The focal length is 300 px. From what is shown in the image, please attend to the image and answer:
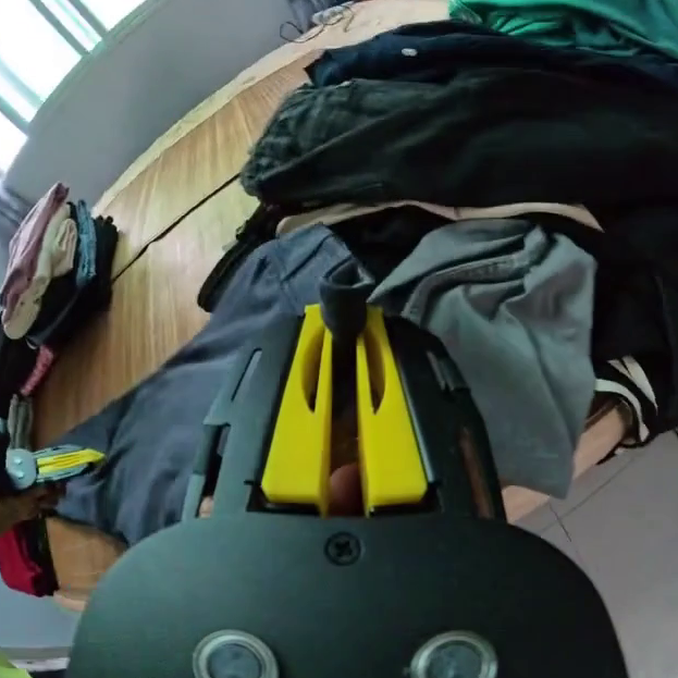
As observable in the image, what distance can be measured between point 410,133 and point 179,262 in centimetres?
53.6

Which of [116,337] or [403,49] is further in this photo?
[116,337]

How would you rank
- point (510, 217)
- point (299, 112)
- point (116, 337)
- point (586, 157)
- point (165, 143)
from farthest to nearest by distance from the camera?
point (165, 143) > point (116, 337) > point (299, 112) > point (510, 217) > point (586, 157)

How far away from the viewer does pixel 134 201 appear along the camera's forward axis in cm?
90.9

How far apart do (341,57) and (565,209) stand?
0.419 metres

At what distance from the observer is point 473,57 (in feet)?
0.781

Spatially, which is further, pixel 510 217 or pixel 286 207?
pixel 286 207

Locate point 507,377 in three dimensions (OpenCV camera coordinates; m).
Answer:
(0.152, 0.036, 0.249)

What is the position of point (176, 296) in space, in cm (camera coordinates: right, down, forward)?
(-32.7, -8.1, 56.1)

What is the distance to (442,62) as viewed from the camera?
0.886ft

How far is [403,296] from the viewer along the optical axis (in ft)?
1.050

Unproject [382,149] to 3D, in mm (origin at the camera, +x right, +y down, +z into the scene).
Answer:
(50, -222, 313)

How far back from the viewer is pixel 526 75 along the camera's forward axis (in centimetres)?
20.6

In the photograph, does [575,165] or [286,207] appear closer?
[575,165]

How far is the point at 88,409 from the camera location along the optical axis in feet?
1.928

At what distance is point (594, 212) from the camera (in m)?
0.222

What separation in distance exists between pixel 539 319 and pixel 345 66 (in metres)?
0.463

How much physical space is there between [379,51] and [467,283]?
366mm

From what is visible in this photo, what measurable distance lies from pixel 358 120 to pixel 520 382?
0.365m

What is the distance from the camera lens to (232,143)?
72.5cm

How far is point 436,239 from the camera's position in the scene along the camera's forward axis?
0.311 metres

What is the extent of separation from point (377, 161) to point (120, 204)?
1.227 m

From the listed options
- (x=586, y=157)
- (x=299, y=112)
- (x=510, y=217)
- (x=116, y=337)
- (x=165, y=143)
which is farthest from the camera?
(x=165, y=143)
